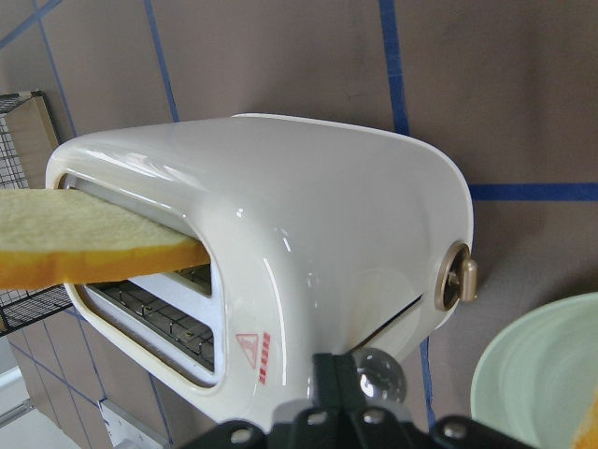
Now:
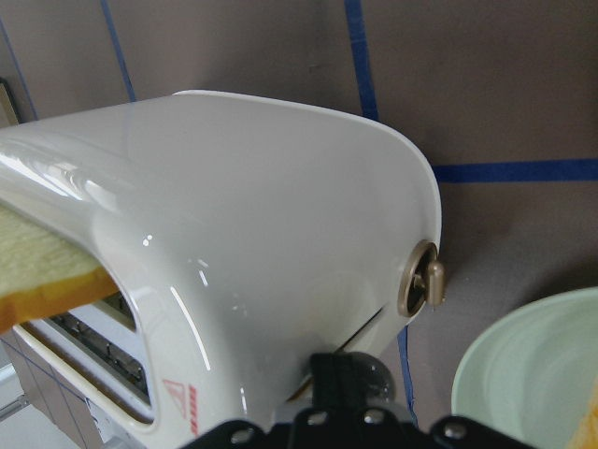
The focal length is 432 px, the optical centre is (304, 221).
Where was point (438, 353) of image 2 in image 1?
[457, 353]
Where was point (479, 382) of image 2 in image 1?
[496, 378]
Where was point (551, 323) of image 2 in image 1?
[561, 324]
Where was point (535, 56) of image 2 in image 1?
[551, 96]
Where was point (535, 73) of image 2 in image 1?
[551, 109]
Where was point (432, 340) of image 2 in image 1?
[451, 341]
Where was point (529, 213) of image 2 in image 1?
[543, 228]
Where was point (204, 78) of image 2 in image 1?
[247, 100]
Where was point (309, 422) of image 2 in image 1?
on the gripper
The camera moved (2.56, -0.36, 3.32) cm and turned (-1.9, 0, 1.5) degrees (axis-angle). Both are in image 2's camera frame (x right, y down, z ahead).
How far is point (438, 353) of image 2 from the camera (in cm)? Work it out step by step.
Same point in image 1: (457, 353)
Lens distortion: small
Corrected for the turn = (457, 353) rotated by (1.9, 0, -1.5) degrees = (459, 333)
Disparity in x = 459 − 438 = 21 px
Pixels from centre = 459 − 304 = 155 px
Depth = (focal length × move right − pixels from centre × move ahead) ÷ disparity = (432 × 2.56 − 155 × 3.32) ÷ 21 = (1105.92 − 514.6) ÷ 21 = 591.32 ÷ 21 = 28.2 cm
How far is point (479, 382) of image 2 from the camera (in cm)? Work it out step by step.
Same point in image 1: (496, 378)
Lens distortion: small
Corrected for the turn = (496, 378) rotated by (1.9, 0, -1.5) degrees = (498, 357)
Disparity in y = 357 − 382 = -25 px
Pixels from centre = 357 − 221 = 136 px
Depth = (focal length × move down − pixels from centre × move ahead) ÷ disparity = (432 × (-0.36) − 136 × 3.32) ÷ (-25) = (-155.52 − 451.52) ÷ (-25) = -607.04 ÷ (-25) = 24.3 cm
